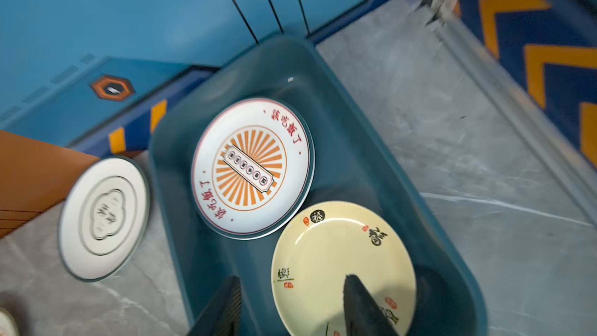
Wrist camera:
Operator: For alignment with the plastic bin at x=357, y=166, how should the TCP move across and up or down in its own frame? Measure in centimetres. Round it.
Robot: Right 8 cm / down 6 cm.
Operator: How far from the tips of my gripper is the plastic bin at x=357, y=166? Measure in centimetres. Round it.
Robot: About 22 cm.
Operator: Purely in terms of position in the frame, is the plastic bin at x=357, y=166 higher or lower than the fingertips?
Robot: Higher.
